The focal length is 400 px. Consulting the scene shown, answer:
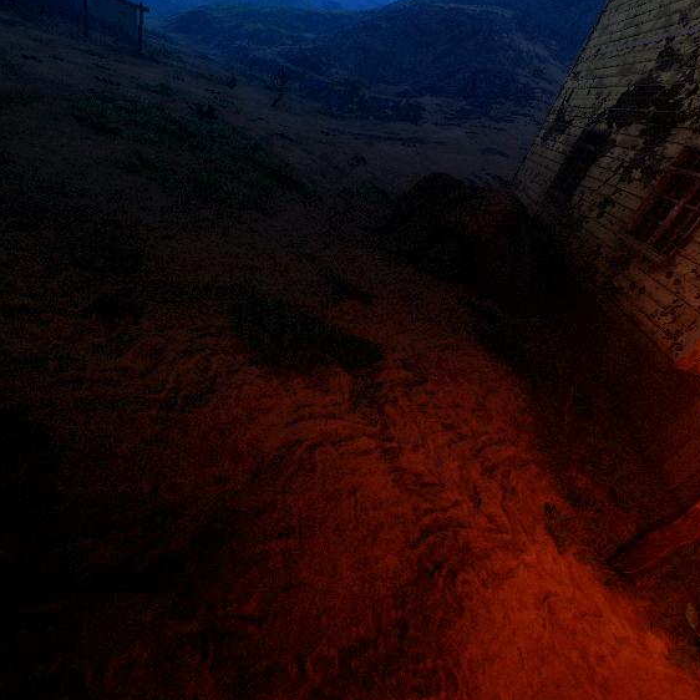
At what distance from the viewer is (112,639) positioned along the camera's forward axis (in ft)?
6.74

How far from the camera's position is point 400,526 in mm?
3145

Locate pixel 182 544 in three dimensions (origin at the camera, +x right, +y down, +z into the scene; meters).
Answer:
(-1.05, 1.21, 2.50)

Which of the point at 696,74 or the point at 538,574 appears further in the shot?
the point at 696,74

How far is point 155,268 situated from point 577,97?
11448 millimetres

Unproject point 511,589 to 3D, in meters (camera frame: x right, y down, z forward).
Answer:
(1.17, 1.74, 3.03)

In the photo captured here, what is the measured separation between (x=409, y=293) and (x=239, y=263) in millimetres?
2866

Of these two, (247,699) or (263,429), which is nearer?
(247,699)

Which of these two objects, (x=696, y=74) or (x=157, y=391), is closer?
(x=157, y=391)

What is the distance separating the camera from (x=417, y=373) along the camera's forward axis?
194 inches

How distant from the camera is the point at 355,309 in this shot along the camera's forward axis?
5.74 m

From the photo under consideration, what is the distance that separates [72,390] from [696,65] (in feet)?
31.9

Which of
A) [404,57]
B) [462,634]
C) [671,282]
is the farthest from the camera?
[404,57]

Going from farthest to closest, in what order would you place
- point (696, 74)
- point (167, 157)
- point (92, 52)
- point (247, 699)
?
1. point (92, 52)
2. point (167, 157)
3. point (696, 74)
4. point (247, 699)

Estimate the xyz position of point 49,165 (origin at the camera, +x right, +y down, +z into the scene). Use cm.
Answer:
(-491, -302, 621)

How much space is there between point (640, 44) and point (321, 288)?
8.72 metres

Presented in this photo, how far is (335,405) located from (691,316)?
457 cm

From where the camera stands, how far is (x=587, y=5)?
3635 cm

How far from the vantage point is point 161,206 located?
6.36 metres

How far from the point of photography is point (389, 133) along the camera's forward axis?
860 inches

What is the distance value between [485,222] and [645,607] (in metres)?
6.17

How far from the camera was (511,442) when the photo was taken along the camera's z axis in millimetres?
4450

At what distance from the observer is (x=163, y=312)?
166 inches
